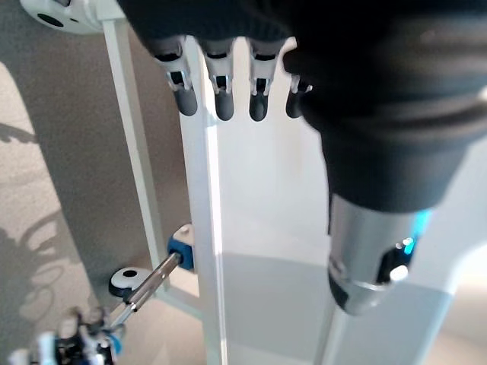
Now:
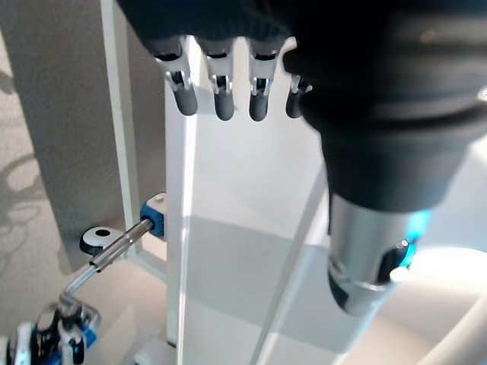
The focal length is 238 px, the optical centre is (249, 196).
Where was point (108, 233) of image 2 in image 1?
[135, 273]
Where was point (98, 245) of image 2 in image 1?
[127, 286]
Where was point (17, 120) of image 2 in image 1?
[41, 174]
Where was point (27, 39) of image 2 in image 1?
[44, 98]
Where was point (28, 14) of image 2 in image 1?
[43, 75]
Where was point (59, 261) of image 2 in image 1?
[90, 308]
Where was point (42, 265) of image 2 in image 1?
hidden
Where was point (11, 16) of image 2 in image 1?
[28, 78]
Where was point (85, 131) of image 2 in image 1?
[105, 175]
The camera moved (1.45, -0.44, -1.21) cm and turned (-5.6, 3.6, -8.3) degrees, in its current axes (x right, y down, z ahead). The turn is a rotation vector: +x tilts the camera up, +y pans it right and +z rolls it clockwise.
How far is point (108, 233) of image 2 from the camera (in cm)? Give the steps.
In image 1: (135, 273)
Lens distortion: small
Corrected for the turn = (135, 273) rotated by (5.6, -3.6, 8.3) degrees = (111, 232)
Disparity in x = 111 - 108 = 3 px, too small to triangulate
Depth ~ 66.5 cm
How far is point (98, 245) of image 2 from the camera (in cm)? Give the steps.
In image 1: (127, 286)
Lens distortion: small
Corrected for the turn = (127, 286) rotated by (5.6, -3.6, 8.3) degrees = (101, 244)
Disparity in x = 101 - 98 = 3 px, too small to triangulate
Depth ~ 61.7 cm
